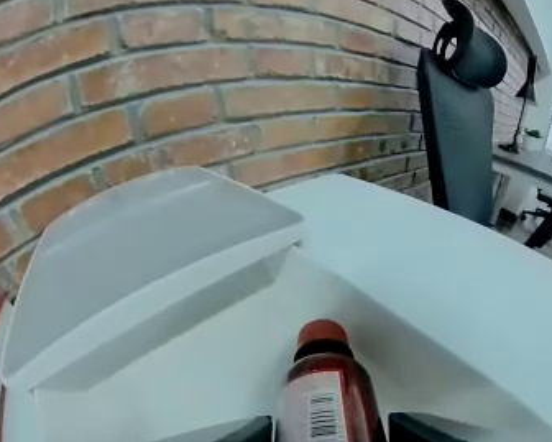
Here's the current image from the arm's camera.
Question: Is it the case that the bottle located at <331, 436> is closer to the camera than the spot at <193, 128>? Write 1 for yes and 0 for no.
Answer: 1

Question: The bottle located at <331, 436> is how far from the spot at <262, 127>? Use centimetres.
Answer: 42.5

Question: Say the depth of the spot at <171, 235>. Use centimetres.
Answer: 16.8

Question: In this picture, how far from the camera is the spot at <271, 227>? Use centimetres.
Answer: 15.2

